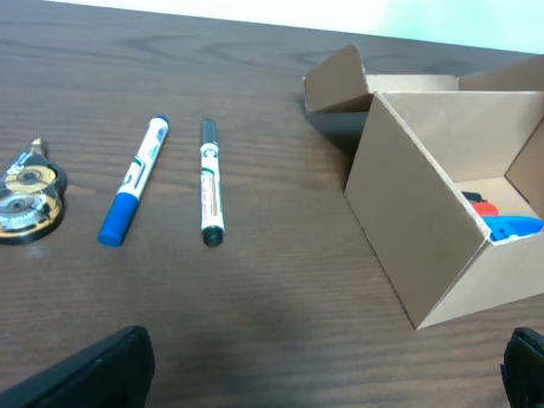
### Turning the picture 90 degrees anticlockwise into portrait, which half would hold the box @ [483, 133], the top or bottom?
Top.

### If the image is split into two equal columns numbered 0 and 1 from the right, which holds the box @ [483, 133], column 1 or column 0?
Column 0.

